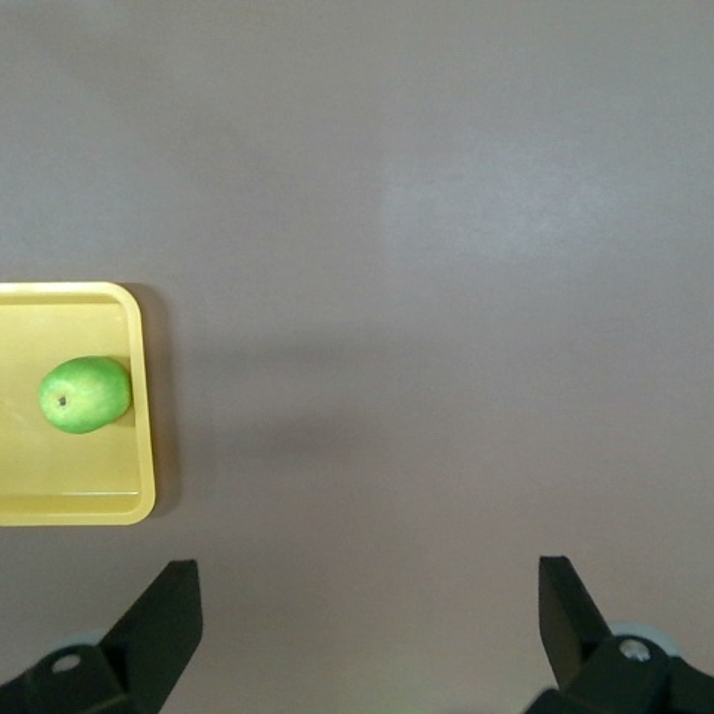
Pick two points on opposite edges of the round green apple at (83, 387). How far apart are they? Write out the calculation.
True size ≈ 7.3 cm
Edges: (74, 359), (97, 428)
Size in the image = sqrt((97 - 74)^2 + (428 - 359)^2) = 73 px
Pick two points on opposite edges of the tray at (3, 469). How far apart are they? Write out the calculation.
True size ≈ 26.3 cm
Edges: (39, 283), (41, 524)
Size in the image = sqrt((41 - 39)^2 + (524 - 283)^2) = 241 px
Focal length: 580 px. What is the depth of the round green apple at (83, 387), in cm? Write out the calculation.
Depth = focal length * true size / size in the image = 580 * 7.3 / 73 = 58.0 cm
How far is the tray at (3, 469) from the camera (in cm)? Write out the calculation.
Depth = focal length * true size / size in the image = 580 * 26.3 / 241 = 63.3 cm
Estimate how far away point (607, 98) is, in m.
0.579
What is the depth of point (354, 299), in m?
0.613
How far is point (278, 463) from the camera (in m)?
0.643
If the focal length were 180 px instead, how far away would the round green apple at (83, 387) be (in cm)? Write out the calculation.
Depth = focal length * true size / size in the image = 180 * 7.3 / 73 = 18.0 cm
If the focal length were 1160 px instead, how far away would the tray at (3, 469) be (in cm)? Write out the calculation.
Depth = focal length * true size / size in the image = 1160 * 26.3 / 241 = 126.6 cm
